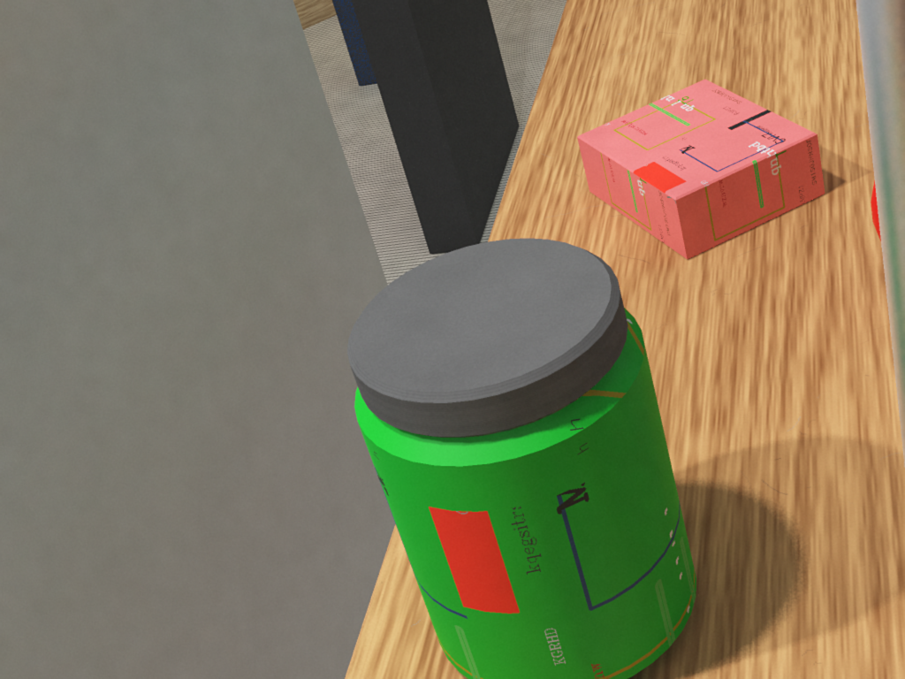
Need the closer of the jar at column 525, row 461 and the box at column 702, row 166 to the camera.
Looking at the jar at column 525, row 461 and the box at column 702, row 166, the camera sits closer to the jar.
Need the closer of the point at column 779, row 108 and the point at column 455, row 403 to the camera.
Looking at the point at column 779, row 108 and the point at column 455, row 403, the camera sits closer to the point at column 455, row 403.
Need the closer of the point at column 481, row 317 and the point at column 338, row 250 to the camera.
Looking at the point at column 481, row 317 and the point at column 338, row 250, the camera sits closer to the point at column 481, row 317.
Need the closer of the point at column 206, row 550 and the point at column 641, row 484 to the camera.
Looking at the point at column 206, row 550 and the point at column 641, row 484, the camera sits closer to the point at column 641, row 484.
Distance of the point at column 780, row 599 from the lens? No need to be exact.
The z-distance from the camera to the point at column 780, row 599 is 42 cm.
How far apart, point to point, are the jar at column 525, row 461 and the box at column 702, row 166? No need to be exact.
In the real scene, the jar at column 525, row 461 and the box at column 702, row 166 are separated by 27 cm, point to point.
